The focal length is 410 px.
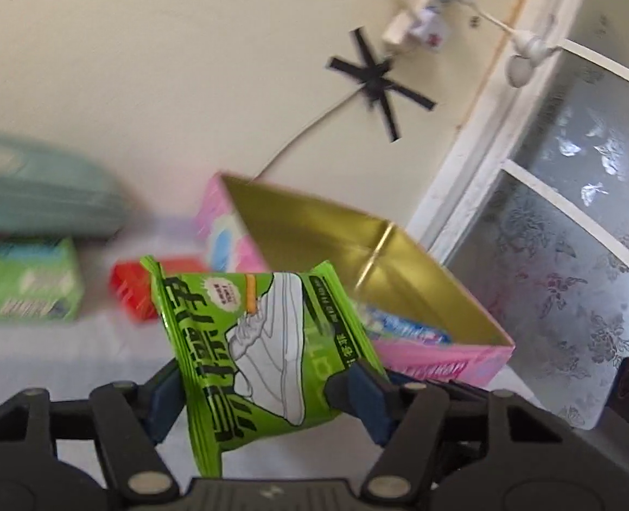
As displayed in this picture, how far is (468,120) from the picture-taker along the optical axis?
689 mm

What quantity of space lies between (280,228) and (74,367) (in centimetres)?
37.9

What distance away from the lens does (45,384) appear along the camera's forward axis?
0.20 m

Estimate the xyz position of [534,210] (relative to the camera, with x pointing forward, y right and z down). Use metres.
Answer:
(0.642, 0.393, -0.082)

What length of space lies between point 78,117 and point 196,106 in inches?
5.30

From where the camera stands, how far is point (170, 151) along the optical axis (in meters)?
0.44

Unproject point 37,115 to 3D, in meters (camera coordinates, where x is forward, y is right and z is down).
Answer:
(0.327, -0.279, -0.149)

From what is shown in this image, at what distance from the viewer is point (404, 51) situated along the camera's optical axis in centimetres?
49.3

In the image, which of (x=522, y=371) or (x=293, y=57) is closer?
(x=293, y=57)

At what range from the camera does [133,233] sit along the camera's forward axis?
397 millimetres

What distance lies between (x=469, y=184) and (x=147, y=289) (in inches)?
24.92

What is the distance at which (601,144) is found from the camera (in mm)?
542

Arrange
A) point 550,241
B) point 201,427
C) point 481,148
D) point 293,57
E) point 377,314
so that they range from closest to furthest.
point 201,427 < point 377,314 < point 293,57 < point 550,241 < point 481,148

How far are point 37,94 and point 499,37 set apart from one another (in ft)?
2.40

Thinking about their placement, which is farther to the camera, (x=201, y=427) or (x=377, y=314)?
(x=377, y=314)

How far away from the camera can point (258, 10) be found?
393 mm

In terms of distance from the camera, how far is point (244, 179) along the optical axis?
502 millimetres

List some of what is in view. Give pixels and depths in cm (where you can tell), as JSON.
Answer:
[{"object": "frosted window", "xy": [593, 248]}, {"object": "teal pouch", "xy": [18, 190], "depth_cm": 23.9}, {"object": "green packet", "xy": [256, 351], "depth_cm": 13.9}, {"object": "open pink box", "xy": [442, 357], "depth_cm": 33.4}, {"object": "red box", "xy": [132, 287], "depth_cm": 29.1}]
